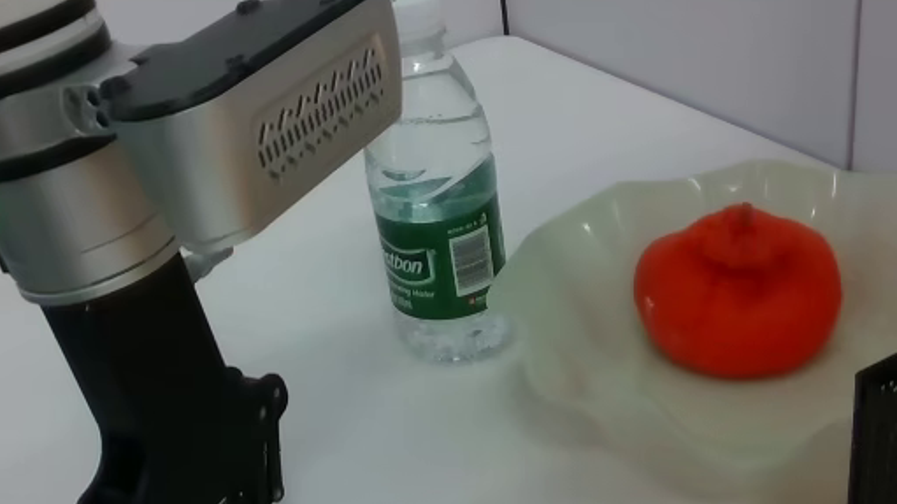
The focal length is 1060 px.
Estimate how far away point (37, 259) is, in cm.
31.5
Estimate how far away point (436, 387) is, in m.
0.52
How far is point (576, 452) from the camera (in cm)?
45.7
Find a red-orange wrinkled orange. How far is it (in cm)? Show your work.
Position in the image: (736, 290)
Endpoints: (738, 204), (738, 378)
Size in pixels = 378 - 204 = 174 px
Real size ≈ 7.5 cm
Distance from the camera = focal length · real size / size in pixels = 1060 · 7.5 / 174 = 45.7 cm
